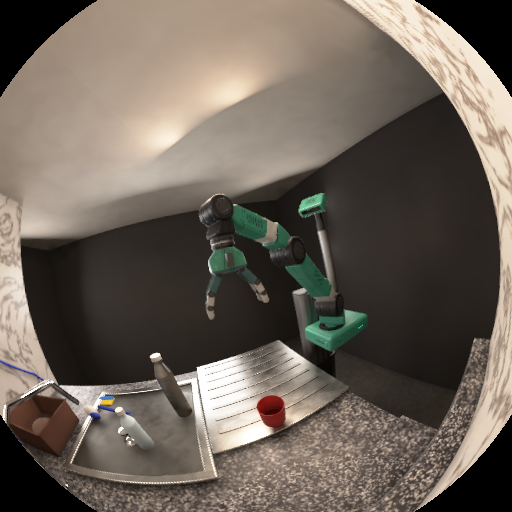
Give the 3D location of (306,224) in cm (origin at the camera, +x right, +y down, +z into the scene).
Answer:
(63.6, -39.7, 220.1)

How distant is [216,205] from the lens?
41.5 centimetres

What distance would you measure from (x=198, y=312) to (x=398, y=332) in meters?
2.292

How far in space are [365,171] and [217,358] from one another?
2.814m

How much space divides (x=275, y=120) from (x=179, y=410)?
1.508 metres

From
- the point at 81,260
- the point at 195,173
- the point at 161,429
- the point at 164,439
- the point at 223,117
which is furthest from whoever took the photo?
the point at 81,260

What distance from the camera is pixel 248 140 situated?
1.047 metres

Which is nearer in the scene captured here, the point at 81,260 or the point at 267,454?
the point at 267,454

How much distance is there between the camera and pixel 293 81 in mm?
559

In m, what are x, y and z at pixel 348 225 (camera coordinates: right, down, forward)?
(0.897, -0.296, 1.588)

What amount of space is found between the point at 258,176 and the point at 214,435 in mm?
1929

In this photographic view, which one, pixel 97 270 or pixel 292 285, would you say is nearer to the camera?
pixel 97 270

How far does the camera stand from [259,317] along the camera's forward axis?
250.9cm

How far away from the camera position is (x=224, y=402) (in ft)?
1.808

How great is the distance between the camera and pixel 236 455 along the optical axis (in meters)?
0.298

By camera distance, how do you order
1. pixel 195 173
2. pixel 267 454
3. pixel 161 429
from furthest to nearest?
pixel 195 173 > pixel 161 429 > pixel 267 454

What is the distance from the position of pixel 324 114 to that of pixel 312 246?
5.189 ft

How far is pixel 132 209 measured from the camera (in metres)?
1.568

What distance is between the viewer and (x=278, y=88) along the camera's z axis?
1.983ft

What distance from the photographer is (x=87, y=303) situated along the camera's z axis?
165.5cm

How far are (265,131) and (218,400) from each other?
1.464m

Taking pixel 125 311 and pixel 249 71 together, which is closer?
pixel 249 71

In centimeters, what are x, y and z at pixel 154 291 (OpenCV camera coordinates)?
(-129.7, 45.4, 204.1)
